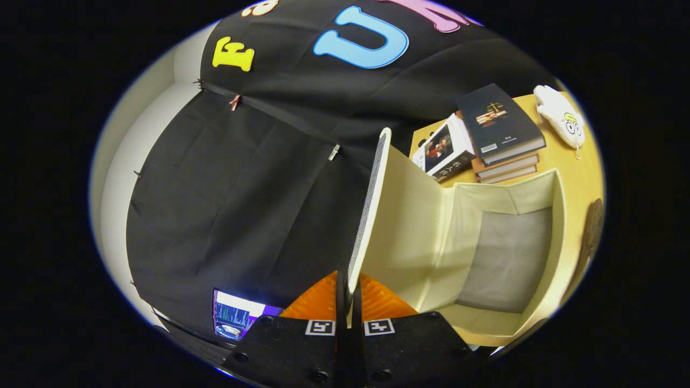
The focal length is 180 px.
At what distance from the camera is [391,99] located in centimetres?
64.1

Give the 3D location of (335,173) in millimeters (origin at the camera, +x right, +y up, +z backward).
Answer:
(-82, 180, -988)

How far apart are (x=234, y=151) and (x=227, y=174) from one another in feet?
0.501

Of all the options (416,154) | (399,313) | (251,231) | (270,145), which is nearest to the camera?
(399,313)

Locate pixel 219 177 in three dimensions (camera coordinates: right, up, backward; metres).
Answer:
(-0.670, 0.142, -0.727)

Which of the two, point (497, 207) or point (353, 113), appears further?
point (353, 113)

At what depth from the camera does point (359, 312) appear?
0.081 m

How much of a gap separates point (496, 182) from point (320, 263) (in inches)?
33.91

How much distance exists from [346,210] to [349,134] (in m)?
0.496

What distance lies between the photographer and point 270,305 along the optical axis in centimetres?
69.2

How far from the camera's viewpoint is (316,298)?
95 mm

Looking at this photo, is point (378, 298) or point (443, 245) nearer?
point (378, 298)

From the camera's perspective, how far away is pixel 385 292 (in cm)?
10.2

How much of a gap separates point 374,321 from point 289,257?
842 millimetres

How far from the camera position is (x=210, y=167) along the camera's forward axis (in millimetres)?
710

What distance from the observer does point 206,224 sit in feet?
2.144

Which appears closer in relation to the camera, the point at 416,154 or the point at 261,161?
the point at 416,154

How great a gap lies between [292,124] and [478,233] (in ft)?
3.510

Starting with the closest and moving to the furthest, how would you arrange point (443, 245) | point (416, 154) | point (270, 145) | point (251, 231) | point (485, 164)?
point (443, 245)
point (485, 164)
point (416, 154)
point (251, 231)
point (270, 145)

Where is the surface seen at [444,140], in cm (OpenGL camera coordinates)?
(29.2, 21.4, -46.0)

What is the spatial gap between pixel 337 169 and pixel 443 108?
2.221 ft

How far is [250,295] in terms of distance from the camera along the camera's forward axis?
2.181ft

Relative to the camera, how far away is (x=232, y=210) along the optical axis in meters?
0.728
